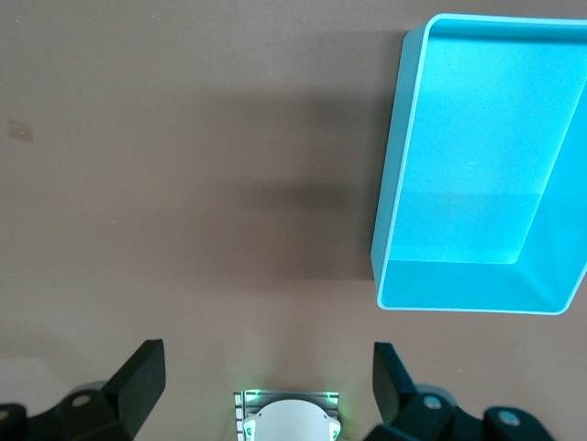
Q: What lateral and vertical jog brings the TCP onto the line toward the blue box seen at (481, 220)?
A: Right by 27.7 cm, then up by 2.2 cm
Q: Is the gripper going to be short of the blue box seen at (481, 220) even after moving 50 cm in the direction it points?
A: No
